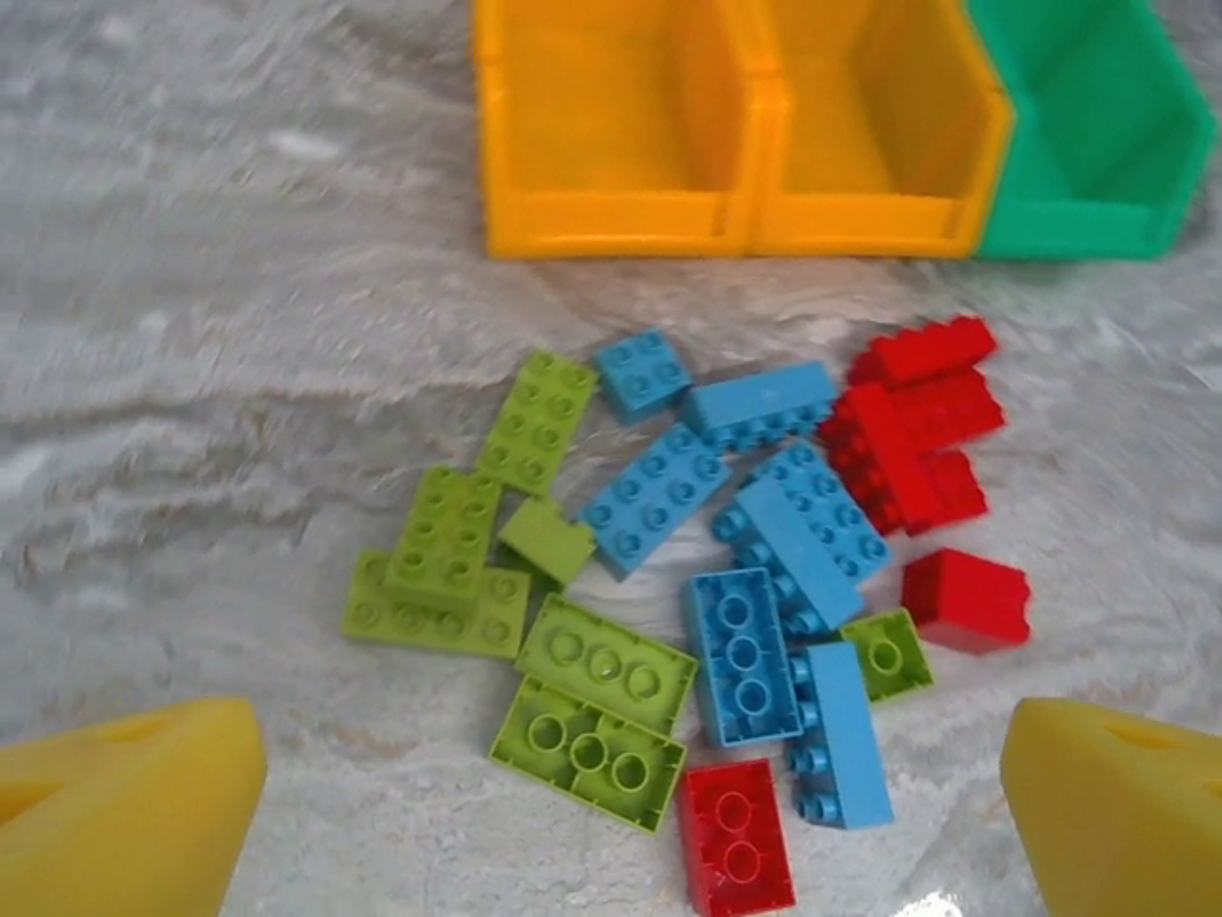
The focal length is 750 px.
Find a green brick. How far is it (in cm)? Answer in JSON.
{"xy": [558, 740], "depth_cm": 26.7}
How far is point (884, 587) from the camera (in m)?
0.328
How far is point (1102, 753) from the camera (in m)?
0.074
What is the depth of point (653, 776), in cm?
26.7
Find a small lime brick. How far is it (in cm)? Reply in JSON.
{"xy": [898, 669], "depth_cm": 29.1}
